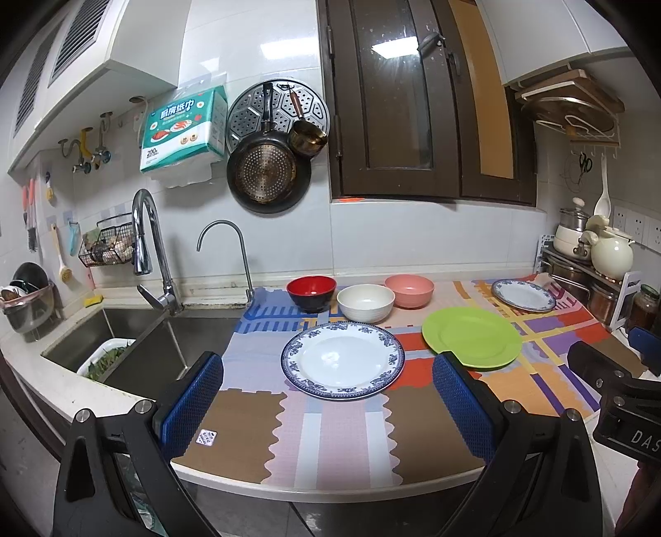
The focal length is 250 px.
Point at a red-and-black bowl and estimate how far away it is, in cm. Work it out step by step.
Location: (308, 299)
Opposite edges: (288, 294), (332, 294)
Size in the image = 332 - 288 = 44 px
True size ≈ 10.0 cm
Distance = focal length · true size / size in the image = 250 · 10.0 / 44 = 56.8 cm
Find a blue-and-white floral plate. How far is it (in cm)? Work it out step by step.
Location: (343, 360)
Opposite edges: (281, 360), (404, 360)
Size in the image = 404 - 281 = 123 px
True size ≈ 21.5 cm
Distance = focal length · true size / size in the image = 250 · 21.5 / 123 = 43.7 cm
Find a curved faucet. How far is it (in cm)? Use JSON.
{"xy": [248, 291], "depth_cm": 62.5}
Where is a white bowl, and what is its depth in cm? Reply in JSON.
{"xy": [363, 310], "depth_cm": 50.8}
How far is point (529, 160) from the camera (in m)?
0.619
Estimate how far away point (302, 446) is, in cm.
27.6
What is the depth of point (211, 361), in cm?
9.5
